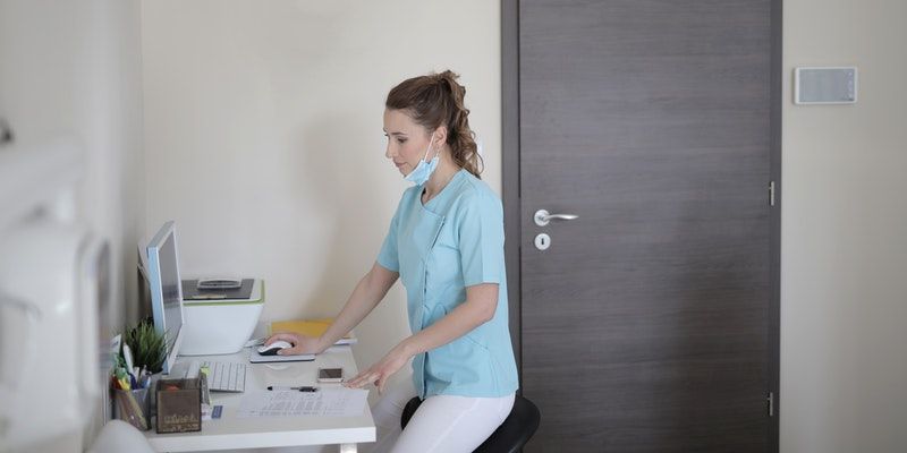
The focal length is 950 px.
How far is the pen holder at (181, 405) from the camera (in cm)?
175.1
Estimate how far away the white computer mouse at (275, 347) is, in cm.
245.1
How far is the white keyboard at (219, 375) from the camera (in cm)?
220.5
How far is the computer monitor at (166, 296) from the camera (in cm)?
208.6
